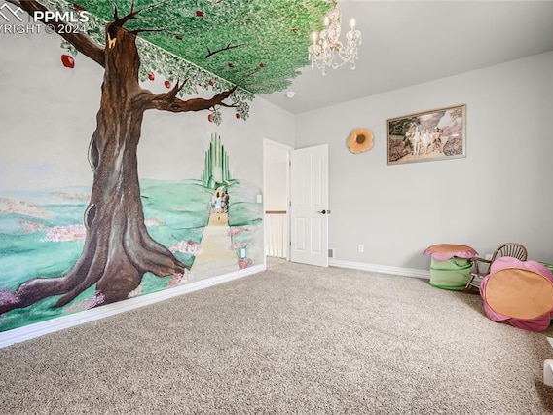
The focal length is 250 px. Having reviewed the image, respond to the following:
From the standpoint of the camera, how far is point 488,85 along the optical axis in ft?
9.94

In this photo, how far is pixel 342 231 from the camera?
4163 millimetres

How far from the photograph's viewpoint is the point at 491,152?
9.90 feet

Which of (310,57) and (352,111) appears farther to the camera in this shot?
(352,111)

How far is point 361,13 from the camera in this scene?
2.18m

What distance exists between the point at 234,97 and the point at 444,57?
2613 millimetres

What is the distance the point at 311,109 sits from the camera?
4417mm

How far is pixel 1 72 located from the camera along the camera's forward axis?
1804 millimetres

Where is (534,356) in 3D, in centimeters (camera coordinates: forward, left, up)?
(158, -163, -94)

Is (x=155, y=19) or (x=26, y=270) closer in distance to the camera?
(x=26, y=270)

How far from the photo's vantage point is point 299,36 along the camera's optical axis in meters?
2.49

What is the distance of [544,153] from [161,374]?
4146mm

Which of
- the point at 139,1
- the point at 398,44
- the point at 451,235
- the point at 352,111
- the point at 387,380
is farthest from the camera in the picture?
the point at 352,111

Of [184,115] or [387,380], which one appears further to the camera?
[184,115]

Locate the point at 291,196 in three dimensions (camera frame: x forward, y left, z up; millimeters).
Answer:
(4646, -281, 208)

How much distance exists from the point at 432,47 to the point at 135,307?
13.4 feet

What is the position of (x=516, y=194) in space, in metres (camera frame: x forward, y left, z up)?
(2.89, -2.79, 0.15)

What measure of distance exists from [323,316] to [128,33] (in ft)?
10.5

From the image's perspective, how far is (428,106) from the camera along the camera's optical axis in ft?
11.2

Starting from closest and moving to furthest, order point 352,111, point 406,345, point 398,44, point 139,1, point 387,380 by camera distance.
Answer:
point 387,380
point 406,345
point 139,1
point 398,44
point 352,111

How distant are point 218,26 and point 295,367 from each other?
2.88m

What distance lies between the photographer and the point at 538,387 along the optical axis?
4.25ft

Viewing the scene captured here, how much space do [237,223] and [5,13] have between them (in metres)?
2.77
